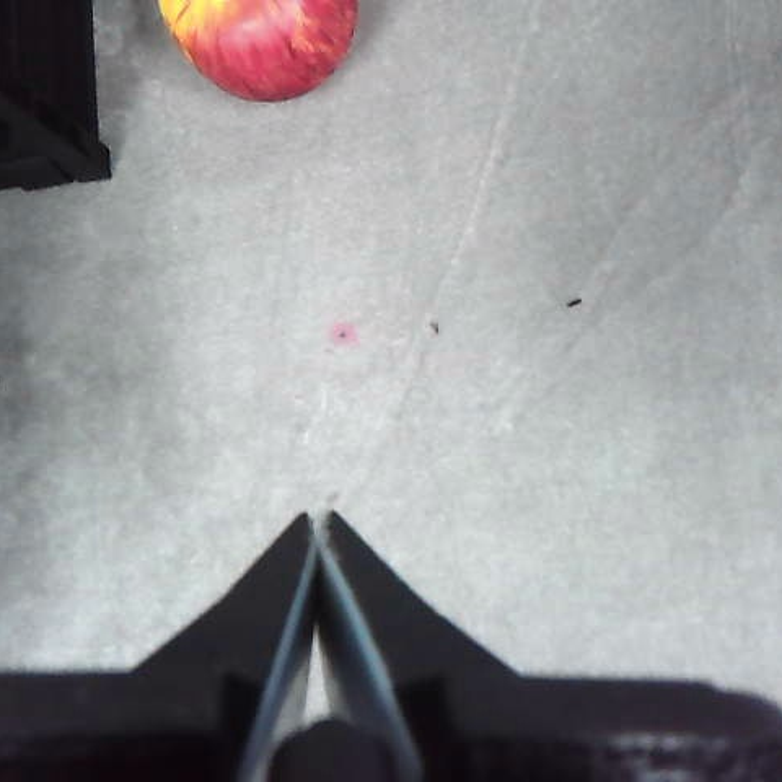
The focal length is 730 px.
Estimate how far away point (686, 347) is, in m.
0.269
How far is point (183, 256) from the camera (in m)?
0.318
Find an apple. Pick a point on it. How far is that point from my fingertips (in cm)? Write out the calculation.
Where the fingertips would meet: at (320, 530), depth ~ 13.4 cm
Apple: at (261, 38), depth ~ 25.8 cm
Forward = object depth - fingertip depth = 25.8 - 13.4 = 12.4 cm
Right of the fingertips ~ -2.1 cm
Down from the fingertips ~ -14.9 cm
Distance = sqrt(forward**2 + right**2 + down**2) = sqrt(12.4**2 + (-2.1)**2 + (-14.9)**2) = 19.5 cm
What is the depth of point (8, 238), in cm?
33.9
